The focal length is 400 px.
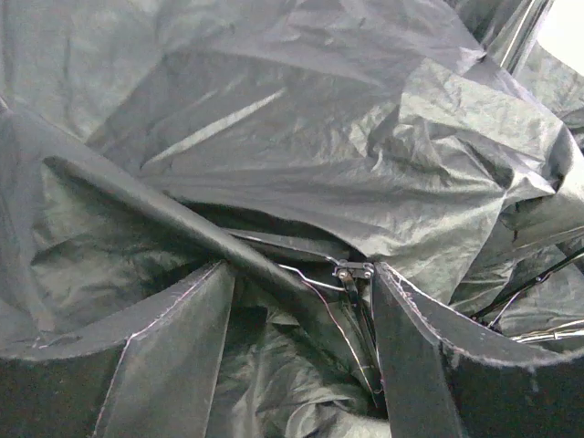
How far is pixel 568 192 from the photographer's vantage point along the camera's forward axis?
0.538 feet

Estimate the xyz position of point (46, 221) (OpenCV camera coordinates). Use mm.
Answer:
(-88, 1, 145)

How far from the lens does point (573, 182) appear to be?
0.16 m

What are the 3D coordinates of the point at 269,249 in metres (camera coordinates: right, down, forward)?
(-0.008, 0.011, 0.143)

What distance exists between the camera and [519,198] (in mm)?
154

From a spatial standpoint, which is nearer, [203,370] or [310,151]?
[203,370]

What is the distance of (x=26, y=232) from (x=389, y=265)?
5.17 inches

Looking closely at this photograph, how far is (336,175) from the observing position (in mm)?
156

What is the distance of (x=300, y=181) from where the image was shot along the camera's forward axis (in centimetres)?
15.7

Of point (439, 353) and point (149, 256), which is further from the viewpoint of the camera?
point (149, 256)

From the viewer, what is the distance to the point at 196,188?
0.15 metres

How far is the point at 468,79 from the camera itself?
16.9cm

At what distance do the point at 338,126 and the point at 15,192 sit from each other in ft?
0.41

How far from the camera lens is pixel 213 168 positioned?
16.1 cm

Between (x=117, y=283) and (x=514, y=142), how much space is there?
0.17m

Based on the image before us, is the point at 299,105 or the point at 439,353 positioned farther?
the point at 299,105

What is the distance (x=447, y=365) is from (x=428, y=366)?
0.034 feet

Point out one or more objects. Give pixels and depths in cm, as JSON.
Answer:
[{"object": "thin rib joint", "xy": [354, 271], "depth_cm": 13.8}]
